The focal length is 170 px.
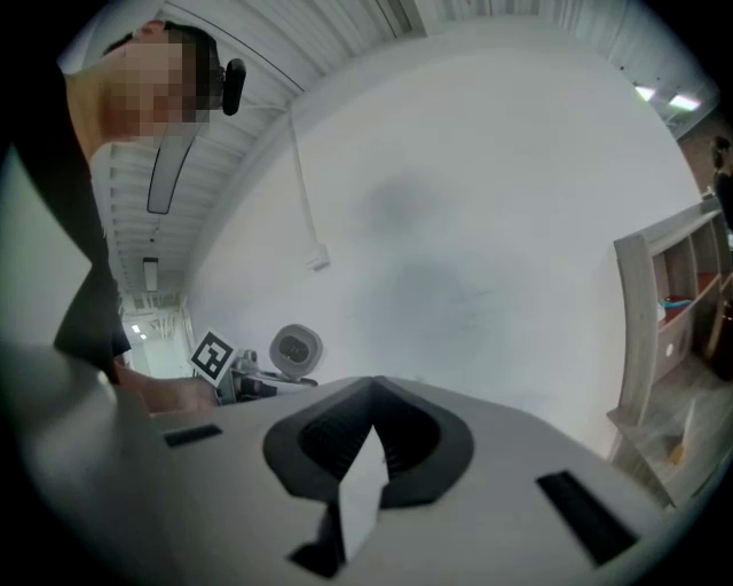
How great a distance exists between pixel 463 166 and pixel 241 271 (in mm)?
1362

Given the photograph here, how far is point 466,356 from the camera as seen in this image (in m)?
0.477

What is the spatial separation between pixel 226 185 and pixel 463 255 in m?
2.067

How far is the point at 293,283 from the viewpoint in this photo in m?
0.788

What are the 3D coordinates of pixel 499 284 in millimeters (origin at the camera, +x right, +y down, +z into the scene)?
(379, -19, 432)

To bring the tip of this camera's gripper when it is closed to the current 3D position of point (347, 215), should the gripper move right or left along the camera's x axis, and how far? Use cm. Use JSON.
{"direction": "left", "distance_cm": 7.6}

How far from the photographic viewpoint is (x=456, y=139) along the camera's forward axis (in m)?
0.445

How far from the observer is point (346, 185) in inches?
25.09

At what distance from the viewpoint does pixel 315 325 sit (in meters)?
0.737

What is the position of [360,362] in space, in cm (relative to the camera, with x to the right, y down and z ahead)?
(-3.4, 27.8, 64.4)

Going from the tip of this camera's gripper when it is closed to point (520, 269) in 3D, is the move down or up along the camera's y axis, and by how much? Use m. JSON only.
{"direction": "up", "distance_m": 0.115}

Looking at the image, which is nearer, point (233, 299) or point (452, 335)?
point (452, 335)

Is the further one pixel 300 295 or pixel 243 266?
pixel 243 266

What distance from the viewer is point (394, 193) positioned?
55.6 centimetres

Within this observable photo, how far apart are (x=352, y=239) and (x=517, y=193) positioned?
57.7cm

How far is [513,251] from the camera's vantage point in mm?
409

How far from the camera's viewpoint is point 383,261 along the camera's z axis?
1.924 ft

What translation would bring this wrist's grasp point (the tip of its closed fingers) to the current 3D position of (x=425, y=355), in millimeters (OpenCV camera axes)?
(192, 159, 428)

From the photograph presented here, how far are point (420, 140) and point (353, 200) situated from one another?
34.4 centimetres

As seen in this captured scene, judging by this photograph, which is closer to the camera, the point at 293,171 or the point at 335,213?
the point at 335,213

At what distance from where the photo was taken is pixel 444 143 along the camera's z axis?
0.464 metres

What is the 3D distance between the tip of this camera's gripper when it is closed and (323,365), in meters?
0.713

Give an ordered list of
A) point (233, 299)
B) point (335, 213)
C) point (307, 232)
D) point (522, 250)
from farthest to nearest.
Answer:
1. point (233, 299)
2. point (307, 232)
3. point (335, 213)
4. point (522, 250)

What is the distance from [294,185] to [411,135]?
60.3 centimetres

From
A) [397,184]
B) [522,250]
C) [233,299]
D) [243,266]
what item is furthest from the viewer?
[233,299]

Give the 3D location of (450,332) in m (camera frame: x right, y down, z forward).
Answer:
(0.253, 0.129, 0.499)

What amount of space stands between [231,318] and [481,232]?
1.646 m
